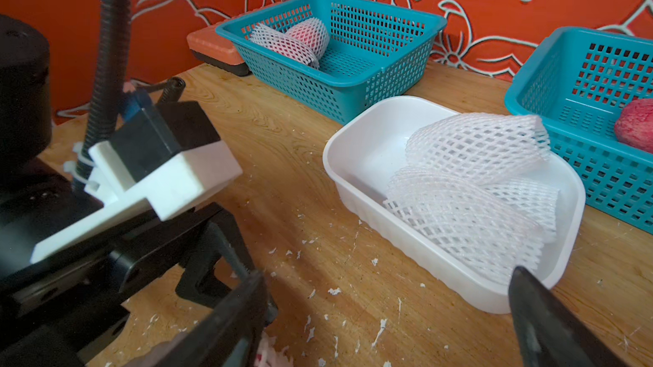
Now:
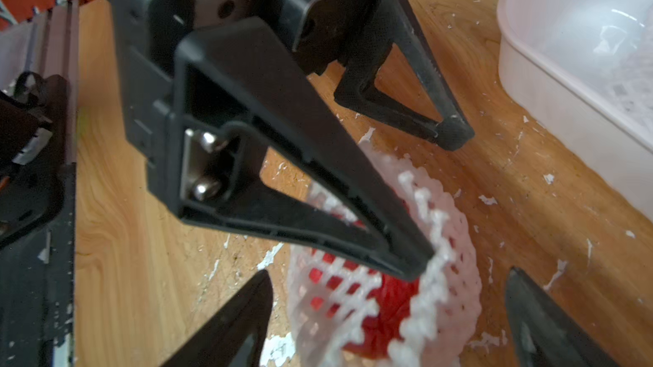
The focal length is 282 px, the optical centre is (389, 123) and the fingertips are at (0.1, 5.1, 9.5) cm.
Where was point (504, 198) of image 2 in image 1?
[345, 286]
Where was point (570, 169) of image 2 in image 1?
[387, 250]
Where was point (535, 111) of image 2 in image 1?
[361, 216]
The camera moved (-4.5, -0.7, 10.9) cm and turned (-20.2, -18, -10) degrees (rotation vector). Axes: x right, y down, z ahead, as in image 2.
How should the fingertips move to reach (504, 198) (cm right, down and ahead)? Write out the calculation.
Same point in image 1: (345, 286)
Lens distortion: small
With the camera's turn undone = (345, 286) rotated by (20.2, 18, 10) degrees = (419, 170)
Disparity in x = 419 − 504 = -85 px
Pixels from centre = 419 − 389 = 30 px
Depth = (focal length × move right − pixels from centre × move ahead) ÷ disparity = (282 × (-4.5) − 30 × 10.9) ÷ (-85) = (-1269 − 327) ÷ (-85) = -1596 ÷ (-85) = 18.8 cm
Right of the camera ≈ 7.6 cm
Down from the camera ≈ 4.7 cm
From the fingertips = (right, down, depth) − fingertips = (7.6, 4.7, 18.8) − (0.1, 5.1, 9.5) = (7.5, -0.4, 9.3) cm
Would closing now pinch that exact spot? no
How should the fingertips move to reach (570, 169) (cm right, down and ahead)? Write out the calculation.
Same point in image 1: (387, 250)
Lens distortion: small
With the camera's turn undone = (387, 250) rotated by (20.2, 18, 10) degrees = (462, 151)
Disparity in x = 462 − 570 = -108 px
Pixels from centre = 462 − 389 = 73 px
Depth = (focal length × move right − pixels from centre × move ahead) ÷ disparity = (282 × (-4.5) − 73 × 10.9) ÷ (-108) = (-1269 − 795.7) ÷ (-108) = -2064.7 ÷ (-108) = 19.1 cm
Right of the camera = (x − centre x) × depth ÷ focal length = (570 − 389) × 19.1 ÷ 282 = 12.3 cm
Down from the camera = (y − centre y) × depth ÷ focal length = (169 − 123) × 19.1 ÷ 282 = 3.1 cm
From the fingertips = (right, down, depth) − fingertips = (12.3, 3.1, 19.1) − (0.1, 5.1, 9.5) = (12.2, -2.0, 9.6) cm
Would closing now pinch that exact spot? no
